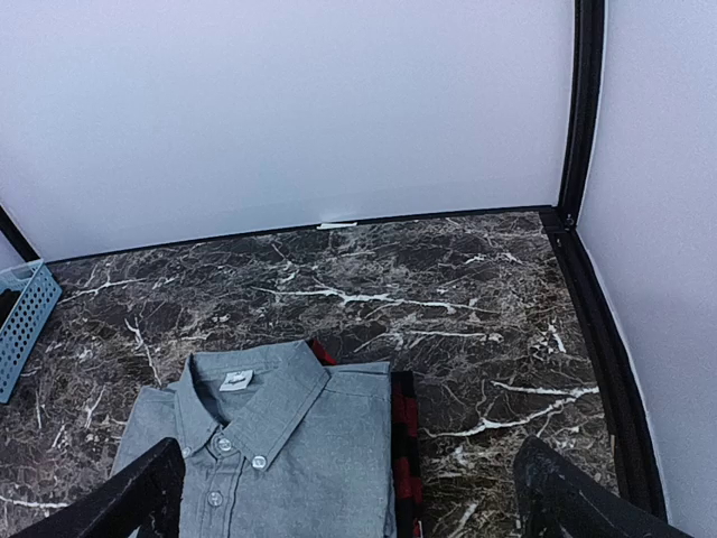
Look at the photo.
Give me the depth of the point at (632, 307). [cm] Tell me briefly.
37.7 cm.

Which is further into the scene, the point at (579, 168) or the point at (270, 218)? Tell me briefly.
Looks like the point at (270, 218).

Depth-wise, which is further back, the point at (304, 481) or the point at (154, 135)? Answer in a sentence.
The point at (154, 135) is the farther one.

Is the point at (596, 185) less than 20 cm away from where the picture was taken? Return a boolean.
false

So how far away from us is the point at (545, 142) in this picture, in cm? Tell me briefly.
Estimated at 49.0 cm.

